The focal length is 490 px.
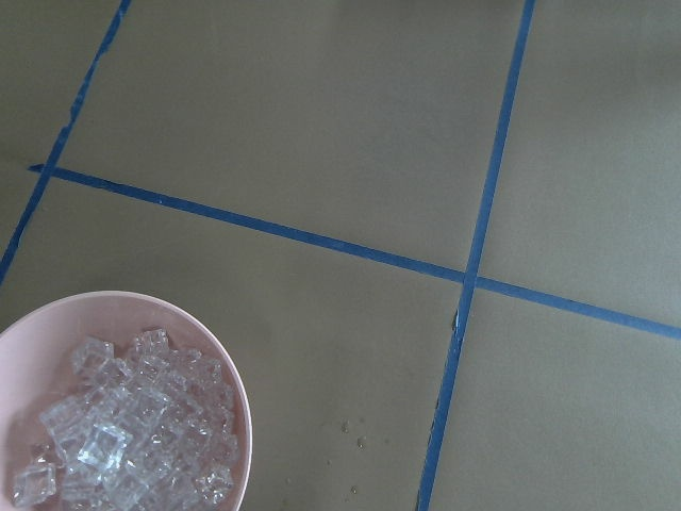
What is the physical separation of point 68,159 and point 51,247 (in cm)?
8.6

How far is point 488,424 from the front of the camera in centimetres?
40.5

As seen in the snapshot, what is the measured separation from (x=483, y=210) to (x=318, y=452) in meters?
0.256

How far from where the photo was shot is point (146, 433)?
35.9 centimetres

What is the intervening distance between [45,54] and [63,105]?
0.063 meters

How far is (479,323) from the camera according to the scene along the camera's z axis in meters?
0.425

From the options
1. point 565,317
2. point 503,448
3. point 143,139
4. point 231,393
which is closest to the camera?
point 231,393

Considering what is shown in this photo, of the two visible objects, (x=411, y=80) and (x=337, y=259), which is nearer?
(x=337, y=259)

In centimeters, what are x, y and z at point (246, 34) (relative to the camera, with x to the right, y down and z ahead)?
(-9.6, -22.1, 49.7)

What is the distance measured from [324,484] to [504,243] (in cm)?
25.7

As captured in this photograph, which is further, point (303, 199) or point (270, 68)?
point (270, 68)

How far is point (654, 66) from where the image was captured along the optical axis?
487mm

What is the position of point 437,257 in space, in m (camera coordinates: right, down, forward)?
(0.086, 0.003, 0.440)

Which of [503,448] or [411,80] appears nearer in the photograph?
[503,448]

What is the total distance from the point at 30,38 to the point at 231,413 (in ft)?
1.407

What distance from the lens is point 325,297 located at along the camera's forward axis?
0.431 metres

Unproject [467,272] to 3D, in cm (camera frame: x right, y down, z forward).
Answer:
(11.2, 1.6, 43.6)

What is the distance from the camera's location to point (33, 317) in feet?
1.098

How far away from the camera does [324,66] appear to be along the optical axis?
48.7cm

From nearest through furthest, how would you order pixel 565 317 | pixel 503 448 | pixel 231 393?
pixel 231 393, pixel 503 448, pixel 565 317

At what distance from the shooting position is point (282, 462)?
1.305ft

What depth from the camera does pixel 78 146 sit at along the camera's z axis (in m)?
0.467

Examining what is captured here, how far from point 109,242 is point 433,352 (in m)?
0.304
